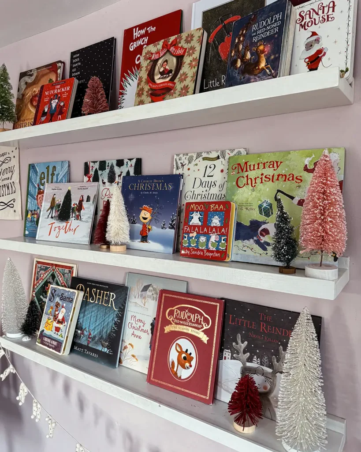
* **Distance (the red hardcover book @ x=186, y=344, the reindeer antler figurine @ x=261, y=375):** 0.212 m
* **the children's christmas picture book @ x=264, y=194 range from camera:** 1.134 m
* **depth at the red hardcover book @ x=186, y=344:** 1.243 m
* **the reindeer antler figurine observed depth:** 1.145 m
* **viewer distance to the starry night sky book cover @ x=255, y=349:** 1.157 m
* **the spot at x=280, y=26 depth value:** 1.044 m
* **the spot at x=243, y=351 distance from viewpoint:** 1.174 m
